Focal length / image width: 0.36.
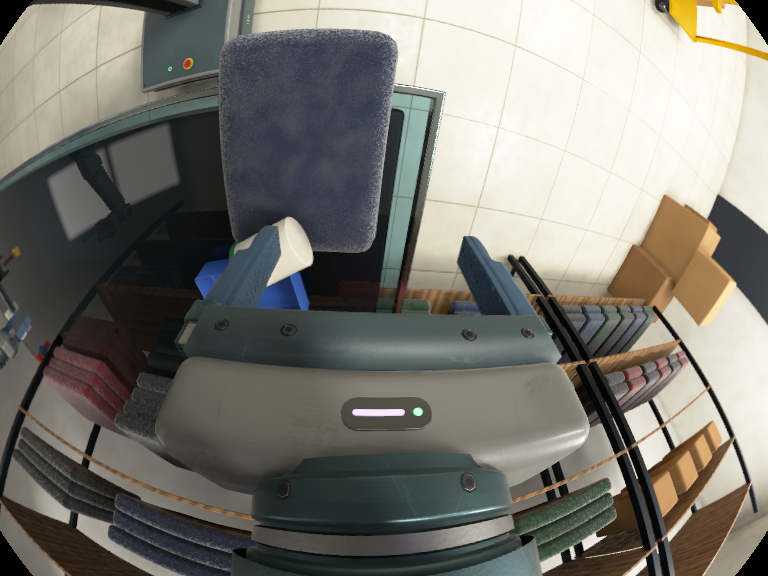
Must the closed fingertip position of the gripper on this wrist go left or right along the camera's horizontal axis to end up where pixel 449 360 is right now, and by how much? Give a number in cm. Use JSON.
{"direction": "right", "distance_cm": 2.4}

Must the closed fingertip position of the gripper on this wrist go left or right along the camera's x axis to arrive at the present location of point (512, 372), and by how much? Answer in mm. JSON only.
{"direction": "right", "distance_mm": 41}

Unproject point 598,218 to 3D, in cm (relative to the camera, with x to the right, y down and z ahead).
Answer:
(148.3, -48.0, 144.4)

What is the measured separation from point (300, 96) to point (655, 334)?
417.1 centimetres

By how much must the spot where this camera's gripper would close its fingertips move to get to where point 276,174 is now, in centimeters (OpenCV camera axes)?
(-13.8, -12.7, 16.7)

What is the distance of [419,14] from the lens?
29.21 inches

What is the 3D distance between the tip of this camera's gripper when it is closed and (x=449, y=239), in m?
1.42

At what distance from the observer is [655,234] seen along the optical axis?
1426 millimetres

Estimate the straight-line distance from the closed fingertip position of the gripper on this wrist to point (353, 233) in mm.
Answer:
246

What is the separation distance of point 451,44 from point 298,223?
1.16m

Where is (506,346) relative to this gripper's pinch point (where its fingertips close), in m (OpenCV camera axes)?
(0.043, 0.044, -0.089)

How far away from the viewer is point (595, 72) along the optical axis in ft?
2.73

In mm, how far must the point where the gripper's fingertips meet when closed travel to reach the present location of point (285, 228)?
206

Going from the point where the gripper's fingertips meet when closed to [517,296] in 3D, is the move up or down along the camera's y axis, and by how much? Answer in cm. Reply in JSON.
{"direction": "down", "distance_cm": 3.1}

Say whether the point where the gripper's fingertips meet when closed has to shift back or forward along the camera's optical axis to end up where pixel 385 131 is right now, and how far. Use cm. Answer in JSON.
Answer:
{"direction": "forward", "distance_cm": 15.7}

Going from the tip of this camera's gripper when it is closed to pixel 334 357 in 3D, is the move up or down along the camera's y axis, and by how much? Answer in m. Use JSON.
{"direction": "down", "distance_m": 0.044}

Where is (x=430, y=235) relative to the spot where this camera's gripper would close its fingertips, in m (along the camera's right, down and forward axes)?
(0.265, -0.264, 1.320)

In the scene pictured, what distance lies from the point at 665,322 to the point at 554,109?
177.5 cm

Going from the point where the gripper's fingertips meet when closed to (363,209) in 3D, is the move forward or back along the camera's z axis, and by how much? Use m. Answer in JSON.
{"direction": "forward", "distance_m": 0.215}

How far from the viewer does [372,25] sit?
773 millimetres
